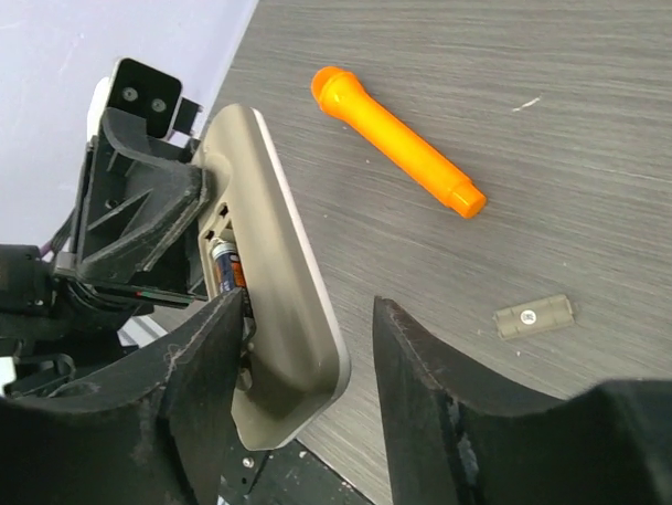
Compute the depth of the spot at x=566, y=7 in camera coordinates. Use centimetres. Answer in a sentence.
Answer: From the viewpoint of this photo, the spot at x=566, y=7 is 42.5 cm away.
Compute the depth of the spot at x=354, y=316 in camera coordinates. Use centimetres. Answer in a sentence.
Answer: From the viewpoint of this photo, the spot at x=354, y=316 is 46.9 cm away.
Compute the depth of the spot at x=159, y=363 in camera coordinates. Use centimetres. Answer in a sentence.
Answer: From the viewpoint of this photo, the spot at x=159, y=363 is 8.8 cm away.
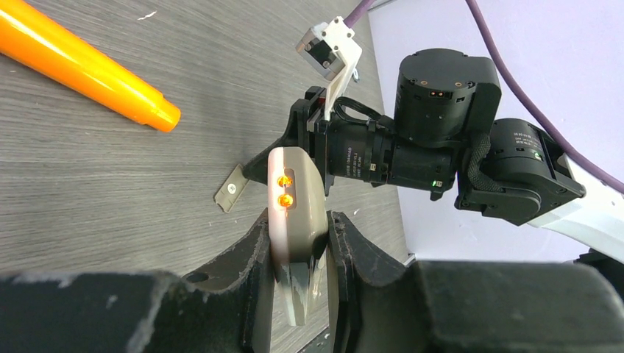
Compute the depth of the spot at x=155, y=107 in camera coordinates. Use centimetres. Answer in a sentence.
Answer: From the viewpoint of this photo, the spot at x=155, y=107 is 25.1 cm away.
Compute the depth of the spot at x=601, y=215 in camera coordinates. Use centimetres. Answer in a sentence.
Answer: From the viewpoint of this photo, the spot at x=601, y=215 is 26.0 cm away.
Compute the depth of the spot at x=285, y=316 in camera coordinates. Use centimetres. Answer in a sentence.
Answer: From the viewpoint of this photo, the spot at x=285, y=316 is 38.4 cm away.
